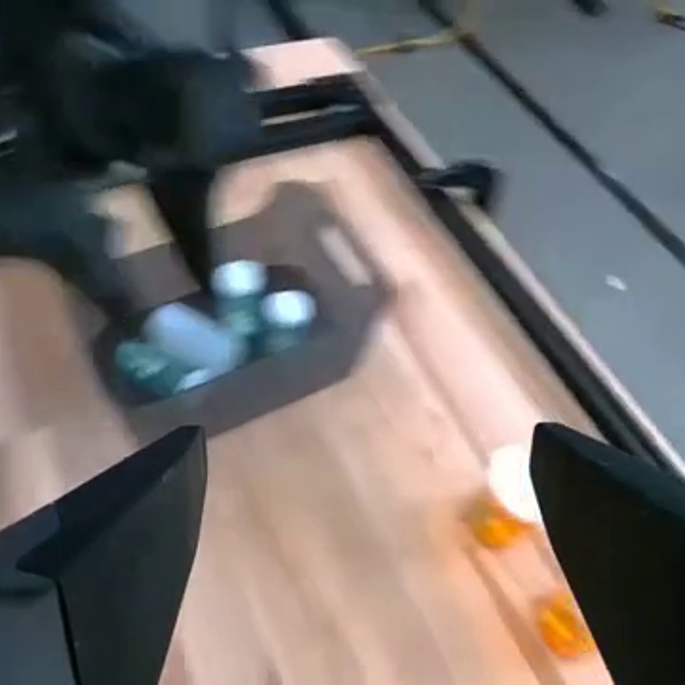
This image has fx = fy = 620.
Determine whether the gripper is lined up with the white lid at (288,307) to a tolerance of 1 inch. No.
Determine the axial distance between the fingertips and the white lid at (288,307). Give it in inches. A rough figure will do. 11
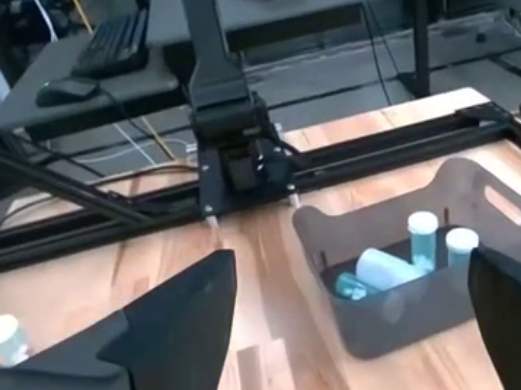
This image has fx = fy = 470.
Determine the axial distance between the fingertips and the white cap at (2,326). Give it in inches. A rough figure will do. 10
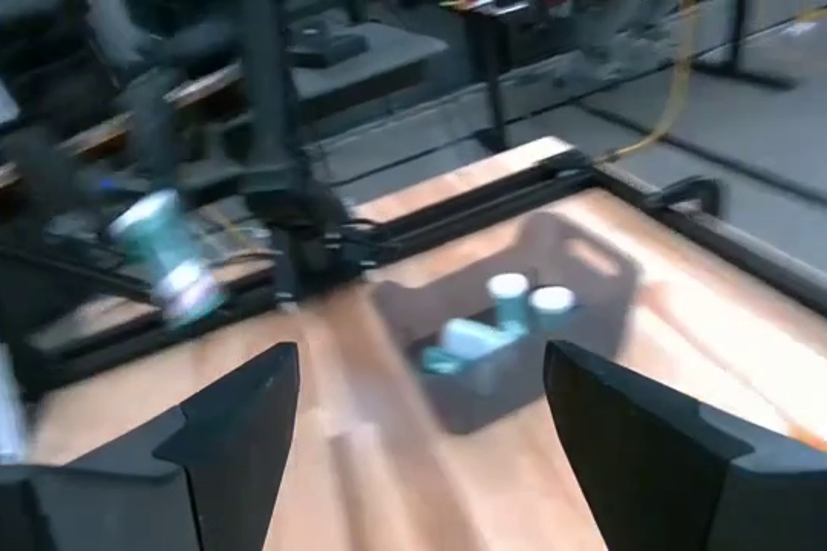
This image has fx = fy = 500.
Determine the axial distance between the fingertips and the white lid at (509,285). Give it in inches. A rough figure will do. 12
